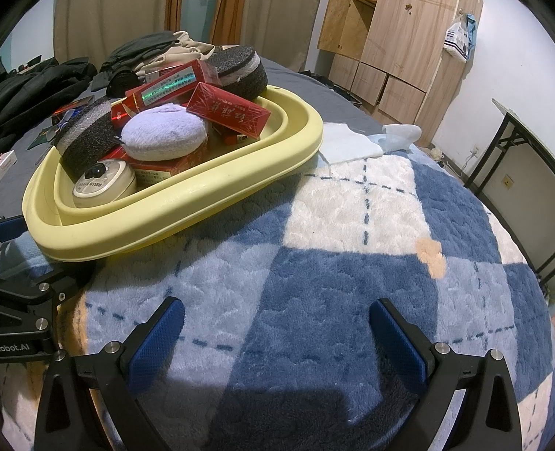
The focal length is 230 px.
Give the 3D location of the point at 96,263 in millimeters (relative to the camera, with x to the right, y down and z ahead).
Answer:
(-115, 23, 108)

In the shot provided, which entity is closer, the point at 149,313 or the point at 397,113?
the point at 149,313

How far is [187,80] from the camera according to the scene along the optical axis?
0.13 meters

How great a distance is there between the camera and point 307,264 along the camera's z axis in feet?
0.40

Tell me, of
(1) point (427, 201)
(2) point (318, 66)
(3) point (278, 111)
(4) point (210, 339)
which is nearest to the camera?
(4) point (210, 339)

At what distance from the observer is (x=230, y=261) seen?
0.394ft

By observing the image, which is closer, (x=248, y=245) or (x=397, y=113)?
(x=248, y=245)

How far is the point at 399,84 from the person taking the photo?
3.937ft

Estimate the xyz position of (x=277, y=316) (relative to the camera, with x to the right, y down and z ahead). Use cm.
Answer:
(0.0, 4.4, 10.2)

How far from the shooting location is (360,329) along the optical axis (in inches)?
3.86

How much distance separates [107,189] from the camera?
0.11 m

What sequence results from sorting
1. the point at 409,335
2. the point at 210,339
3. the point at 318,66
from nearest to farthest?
the point at 409,335, the point at 210,339, the point at 318,66

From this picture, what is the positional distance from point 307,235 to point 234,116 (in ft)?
0.31

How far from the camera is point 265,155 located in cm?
12.8

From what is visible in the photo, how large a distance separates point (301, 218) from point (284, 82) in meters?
0.30

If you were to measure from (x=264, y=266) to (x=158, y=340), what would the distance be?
6.6cm

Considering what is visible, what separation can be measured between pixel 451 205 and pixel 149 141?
0.812ft

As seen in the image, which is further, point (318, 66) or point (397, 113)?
point (318, 66)

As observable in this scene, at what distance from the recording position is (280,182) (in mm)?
160

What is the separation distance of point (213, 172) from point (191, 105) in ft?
0.21

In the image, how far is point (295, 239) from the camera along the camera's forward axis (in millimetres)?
131

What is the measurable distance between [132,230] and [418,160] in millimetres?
261

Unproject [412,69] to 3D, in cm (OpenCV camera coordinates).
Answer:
(90.9, -106.6, 104.3)
